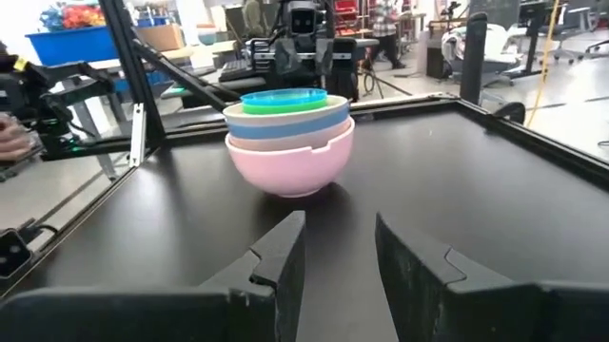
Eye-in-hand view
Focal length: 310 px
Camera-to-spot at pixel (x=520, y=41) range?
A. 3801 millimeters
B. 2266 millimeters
A
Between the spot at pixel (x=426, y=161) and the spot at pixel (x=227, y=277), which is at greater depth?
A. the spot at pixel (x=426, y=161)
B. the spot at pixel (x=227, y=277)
A
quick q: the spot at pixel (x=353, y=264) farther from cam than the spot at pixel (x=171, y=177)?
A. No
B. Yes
A
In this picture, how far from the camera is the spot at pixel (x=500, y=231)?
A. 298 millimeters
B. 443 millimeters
A
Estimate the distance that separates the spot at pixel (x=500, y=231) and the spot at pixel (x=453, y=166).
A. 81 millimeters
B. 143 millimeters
B
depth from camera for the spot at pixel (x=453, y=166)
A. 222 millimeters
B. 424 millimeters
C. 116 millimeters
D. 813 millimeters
B
